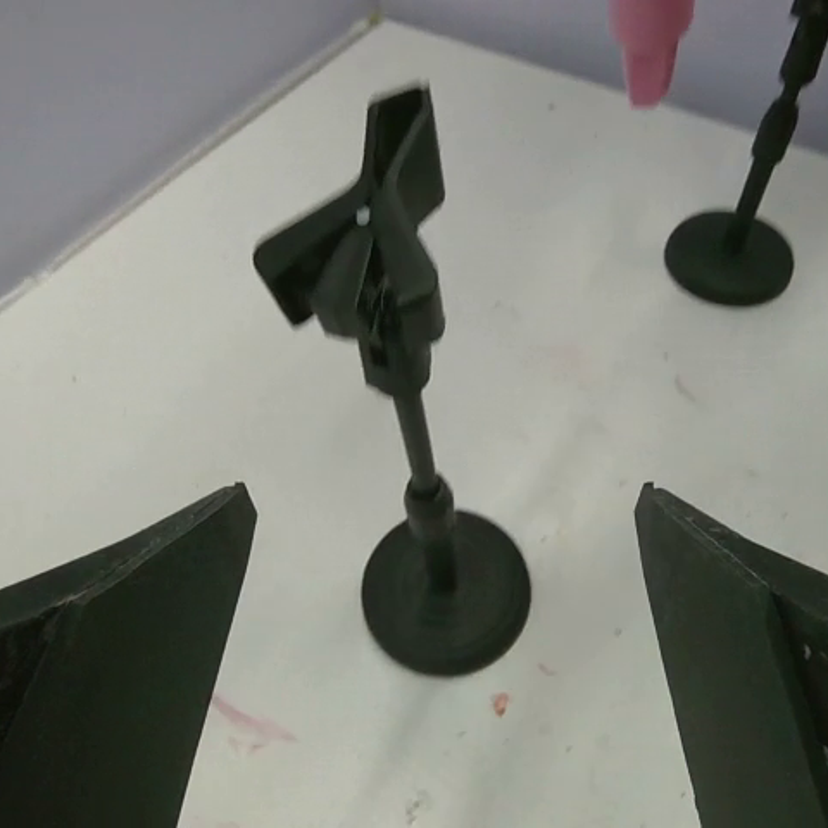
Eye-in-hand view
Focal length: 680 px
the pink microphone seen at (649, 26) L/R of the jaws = Right.
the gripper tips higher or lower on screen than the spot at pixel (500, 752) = Higher.
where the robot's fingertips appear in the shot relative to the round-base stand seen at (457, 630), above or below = Above.
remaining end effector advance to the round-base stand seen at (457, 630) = 8.8 cm.
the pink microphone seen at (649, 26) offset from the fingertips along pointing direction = 19.6 cm.
